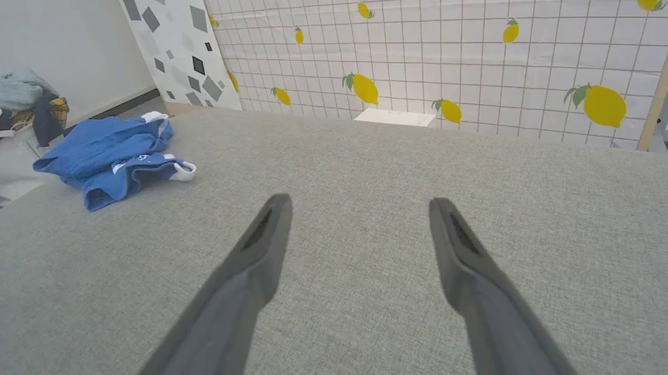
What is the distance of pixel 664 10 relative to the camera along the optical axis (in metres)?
0.556

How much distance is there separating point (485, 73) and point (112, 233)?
0.786 meters

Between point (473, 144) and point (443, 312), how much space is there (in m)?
0.214

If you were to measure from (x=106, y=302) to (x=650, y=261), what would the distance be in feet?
1.246

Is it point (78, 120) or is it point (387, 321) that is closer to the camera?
point (387, 321)

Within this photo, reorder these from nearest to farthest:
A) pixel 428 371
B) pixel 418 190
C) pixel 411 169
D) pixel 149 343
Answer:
1. pixel 428 371
2. pixel 149 343
3. pixel 418 190
4. pixel 411 169

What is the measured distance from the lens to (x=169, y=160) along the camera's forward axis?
37.1 centimetres

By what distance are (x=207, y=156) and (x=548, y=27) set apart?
2.286ft

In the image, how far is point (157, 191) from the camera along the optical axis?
0.388 m

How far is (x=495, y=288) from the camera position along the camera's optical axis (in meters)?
0.073

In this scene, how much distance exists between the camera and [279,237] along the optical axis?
96 millimetres

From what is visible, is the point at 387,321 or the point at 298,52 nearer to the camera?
the point at 387,321

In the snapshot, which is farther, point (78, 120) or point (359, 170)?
point (78, 120)

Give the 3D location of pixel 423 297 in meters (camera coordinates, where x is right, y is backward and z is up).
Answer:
(0.056, -0.218, -0.069)

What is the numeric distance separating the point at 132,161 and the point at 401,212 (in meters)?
0.295

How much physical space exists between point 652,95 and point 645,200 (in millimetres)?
575

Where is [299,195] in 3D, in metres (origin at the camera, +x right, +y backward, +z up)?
(-0.032, -0.329, -0.008)

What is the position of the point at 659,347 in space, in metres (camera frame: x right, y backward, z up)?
(0.165, -0.167, -0.082)

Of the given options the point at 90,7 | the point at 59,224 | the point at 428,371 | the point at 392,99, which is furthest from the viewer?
the point at 90,7

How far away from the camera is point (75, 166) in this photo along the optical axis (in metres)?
0.406

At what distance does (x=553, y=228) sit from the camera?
24.4cm

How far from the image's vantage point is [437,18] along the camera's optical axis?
2.544 ft

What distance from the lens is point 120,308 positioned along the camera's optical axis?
0.264 metres
